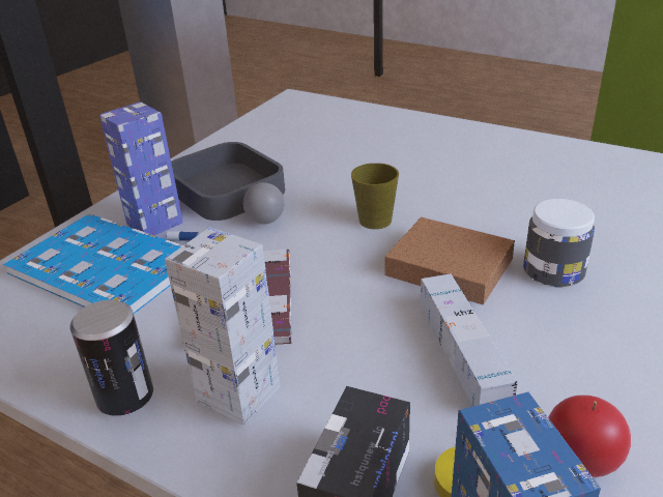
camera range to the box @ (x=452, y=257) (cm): 93.1
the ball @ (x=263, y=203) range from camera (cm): 105.0
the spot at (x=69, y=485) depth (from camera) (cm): 151.2
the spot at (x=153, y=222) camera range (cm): 106.8
